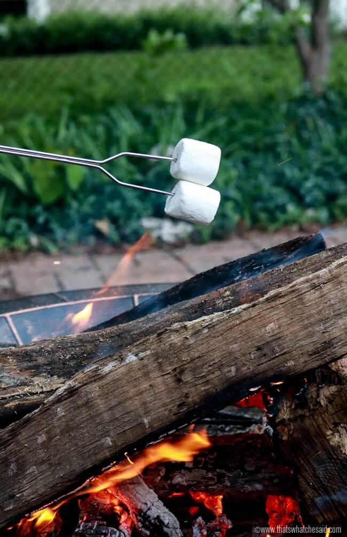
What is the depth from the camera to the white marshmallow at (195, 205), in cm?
95.6
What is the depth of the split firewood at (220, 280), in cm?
109.8
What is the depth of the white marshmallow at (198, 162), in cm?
95.8
